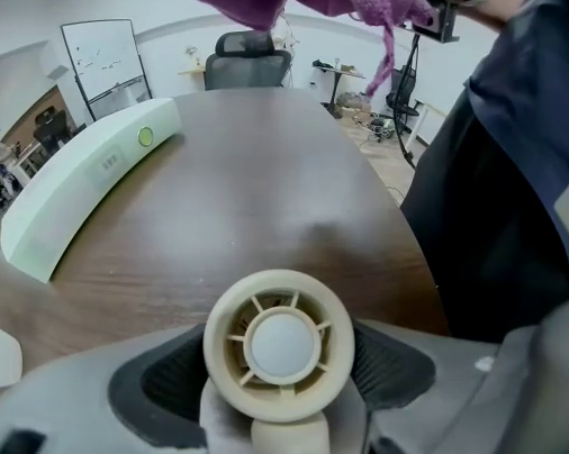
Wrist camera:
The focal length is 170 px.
Measure the small cream fan at x=278, y=344 to the point at x=384, y=101, straight line. Use a full sentence.
The estimated distance from the point at x=384, y=101 to the small cream fan at x=278, y=344 is 378.9 cm.

Measure the point at x=232, y=278 to the point at x=308, y=228, straight line. Use a full sentence.
The estimated distance from the point at x=308, y=228 to the point at x=232, y=278 is 8.0 cm.

Measure the point at x=261, y=336 to the point at x=260, y=348, straight line. Use a full sentence.
The estimated distance from the point at x=260, y=348 to the point at x=261, y=336 is 0.5 cm.

Measure the point at x=379, y=218 to the point at x=210, y=284, straight line. Use a full sentence.
The estimated distance from the point at x=210, y=284 to the point at x=379, y=218 is 17.6 cm.

Need depth of the small cream fan at x=278, y=344 from the camera. Use a full sentence.
The small cream fan at x=278, y=344 appears at a camera distance of 6.0 cm.

I'd like to know which is nearer the camera: the point at x=384, y=101 or the point at x=210, y=284. Use a full sentence.
Of the point at x=384, y=101 and the point at x=210, y=284, nearest the camera position is the point at x=210, y=284.

